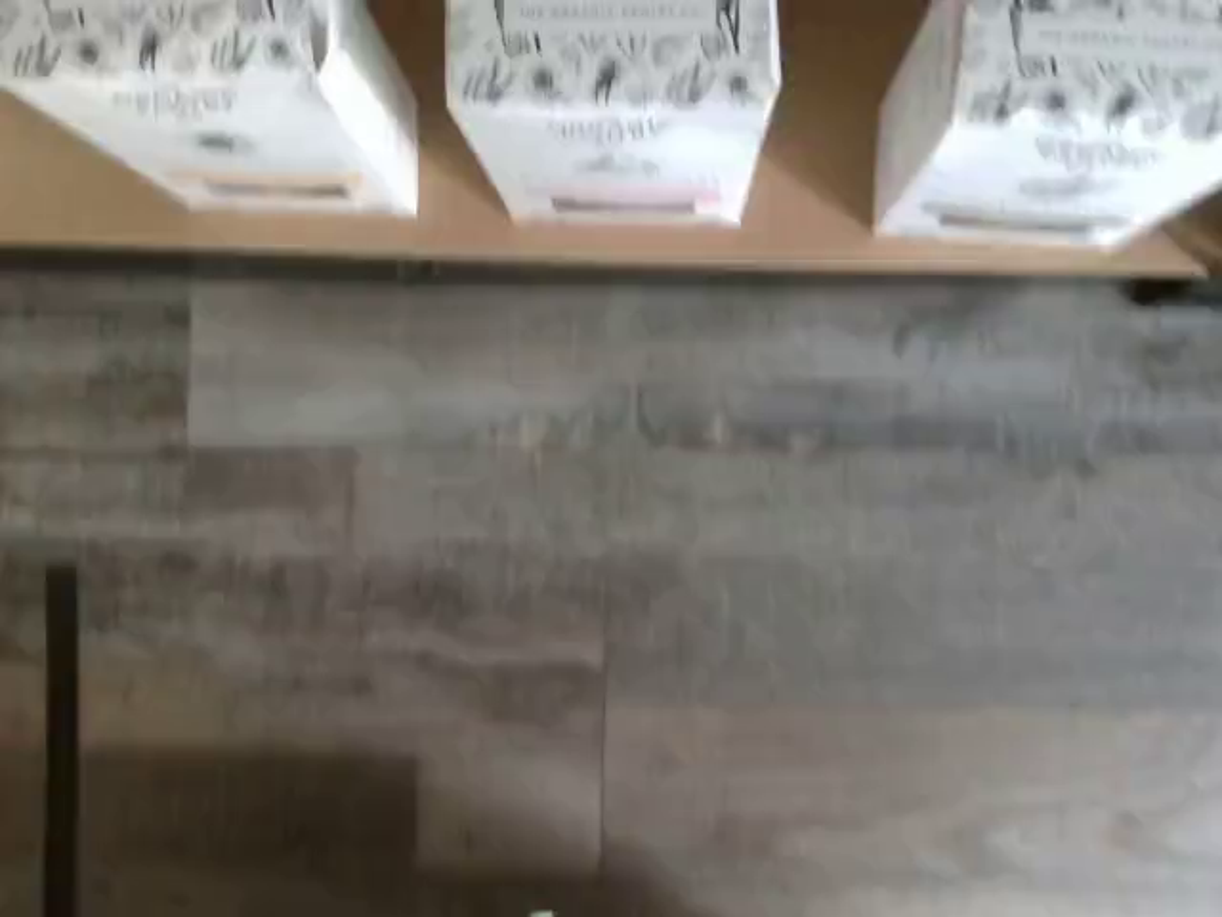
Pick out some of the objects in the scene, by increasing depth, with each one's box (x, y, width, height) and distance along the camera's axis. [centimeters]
white patterned box: [876, 0, 346, 248]; 41.4 cm
white patterned box: [447, 0, 334, 225]; 42.8 cm
white patterned box: [0, 0, 418, 216]; 45.2 cm
brown wooden shelf: [0, 0, 1203, 277]; 60.1 cm

